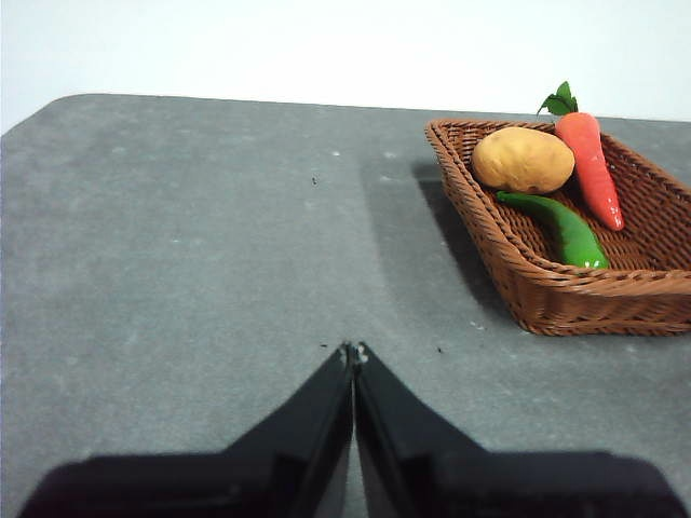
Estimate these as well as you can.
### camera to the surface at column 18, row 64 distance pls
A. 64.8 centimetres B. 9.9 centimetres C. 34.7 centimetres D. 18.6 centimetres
A.

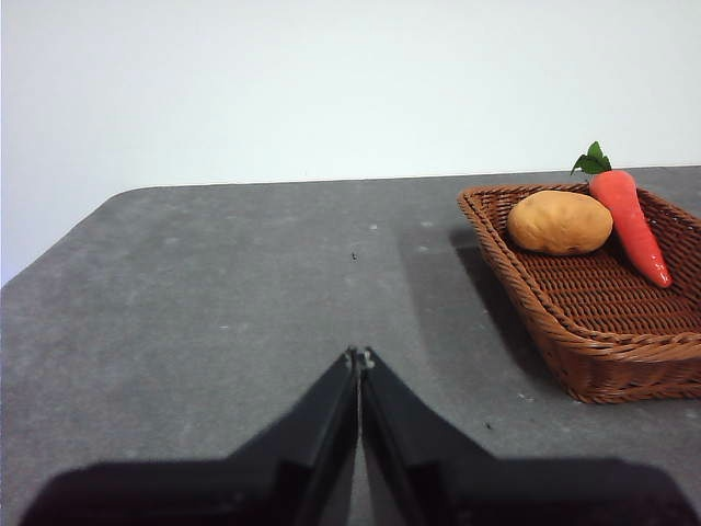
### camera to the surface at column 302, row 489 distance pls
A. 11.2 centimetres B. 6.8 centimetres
B.

